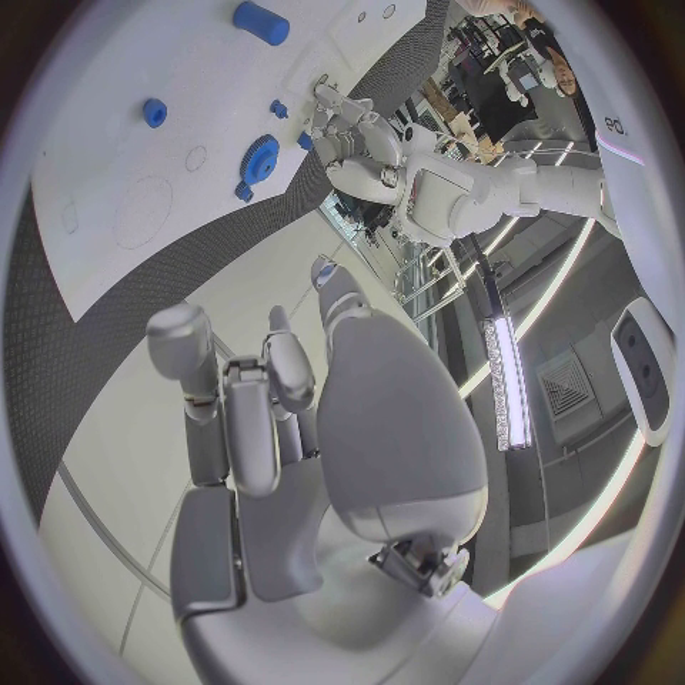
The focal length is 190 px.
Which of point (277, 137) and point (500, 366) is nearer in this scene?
point (277, 137)

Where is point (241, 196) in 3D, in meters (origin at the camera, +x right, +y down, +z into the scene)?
(-0.134, -0.166, 0.224)

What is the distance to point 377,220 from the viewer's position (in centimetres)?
206.4

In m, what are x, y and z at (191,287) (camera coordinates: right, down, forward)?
(-0.276, -0.084, 0.301)

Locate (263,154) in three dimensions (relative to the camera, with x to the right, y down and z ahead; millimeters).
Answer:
(-95, -195, 193)

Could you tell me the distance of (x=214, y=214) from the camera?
8.72 inches

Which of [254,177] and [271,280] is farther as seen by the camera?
[271,280]

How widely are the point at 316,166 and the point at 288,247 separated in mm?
893

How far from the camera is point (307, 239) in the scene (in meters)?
1.323

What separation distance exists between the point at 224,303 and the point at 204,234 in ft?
2.883

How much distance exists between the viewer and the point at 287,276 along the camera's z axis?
1270mm

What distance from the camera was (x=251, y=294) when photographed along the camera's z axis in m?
1.114

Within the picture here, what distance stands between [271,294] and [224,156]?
3.617ft

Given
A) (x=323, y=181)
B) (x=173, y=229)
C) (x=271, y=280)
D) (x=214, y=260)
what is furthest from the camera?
(x=271, y=280)

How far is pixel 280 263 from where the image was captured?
1.214 meters

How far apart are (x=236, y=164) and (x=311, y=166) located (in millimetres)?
264

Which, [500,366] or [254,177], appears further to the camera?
[500,366]

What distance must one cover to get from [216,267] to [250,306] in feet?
2.691

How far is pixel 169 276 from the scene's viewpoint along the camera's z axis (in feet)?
0.697

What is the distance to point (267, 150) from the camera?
0.194 m

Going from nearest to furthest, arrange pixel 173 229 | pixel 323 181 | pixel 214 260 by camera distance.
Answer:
pixel 173 229 < pixel 214 260 < pixel 323 181

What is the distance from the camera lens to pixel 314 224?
1339mm

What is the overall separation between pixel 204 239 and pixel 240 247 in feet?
0.536
